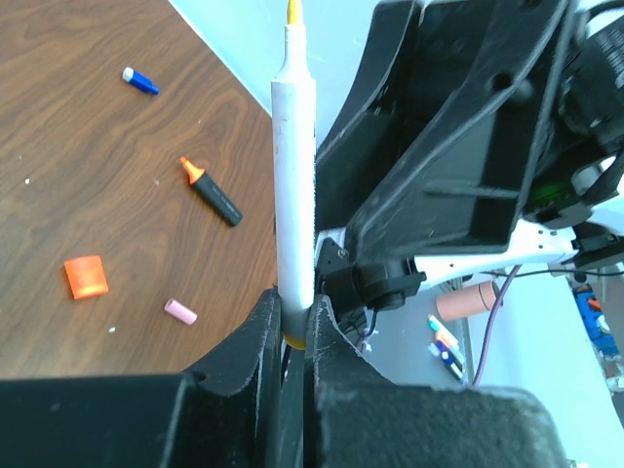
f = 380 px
If the pink cap at pixel <174, 307> slid straight away from the gripper, which way would it move across this image, right or left? -> left
If the image were flipped top to bottom before planning, on which side, right or left, would the orange cap at pixel <85, 270> appear? -> left
